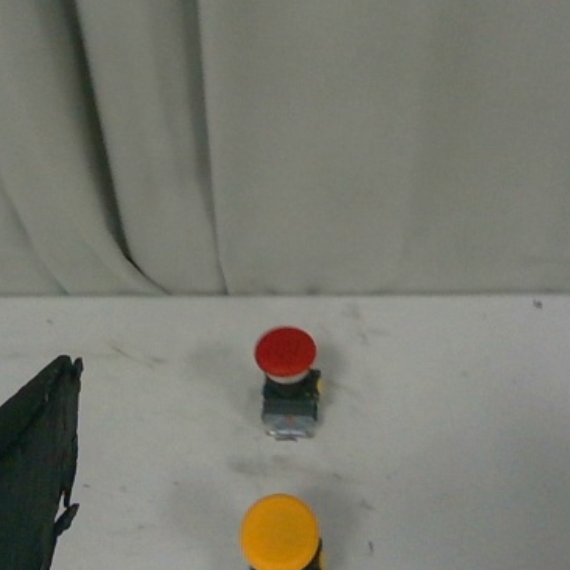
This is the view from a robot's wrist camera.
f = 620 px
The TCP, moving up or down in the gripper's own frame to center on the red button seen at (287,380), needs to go 8 inches down.
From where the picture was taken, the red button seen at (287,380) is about 15 inches away.
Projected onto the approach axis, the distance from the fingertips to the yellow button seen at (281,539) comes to 4 inches.
